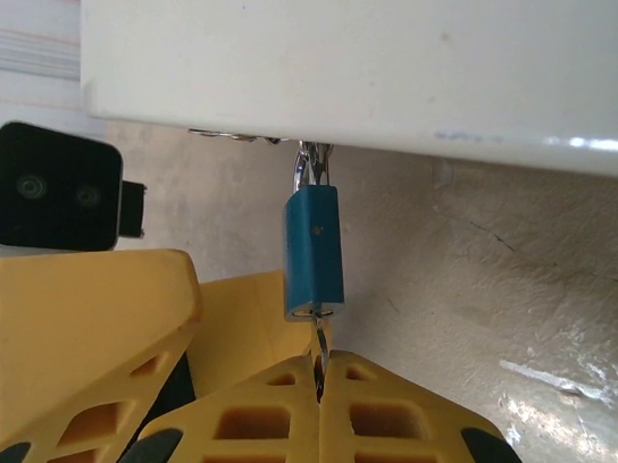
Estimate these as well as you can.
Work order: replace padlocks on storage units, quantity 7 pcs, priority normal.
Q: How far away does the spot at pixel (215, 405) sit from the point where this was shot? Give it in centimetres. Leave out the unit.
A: 7.2
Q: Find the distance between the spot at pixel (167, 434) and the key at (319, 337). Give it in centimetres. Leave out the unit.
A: 3.8
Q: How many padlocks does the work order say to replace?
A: 7 pcs
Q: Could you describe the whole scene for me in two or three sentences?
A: A blue padlock hangs from metal hardware under the edge of a white surface, and yellow-orange gripper fingers hold a small metal key at its lower end. A black device with two round lenses is at the left. Behind everything is a worn, greyish-brown surface with cracks and shiny patches.
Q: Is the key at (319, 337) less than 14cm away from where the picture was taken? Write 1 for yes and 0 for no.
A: 1
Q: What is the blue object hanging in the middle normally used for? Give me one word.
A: Locking
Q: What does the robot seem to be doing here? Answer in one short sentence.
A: It seems to be using a key on a padlock.
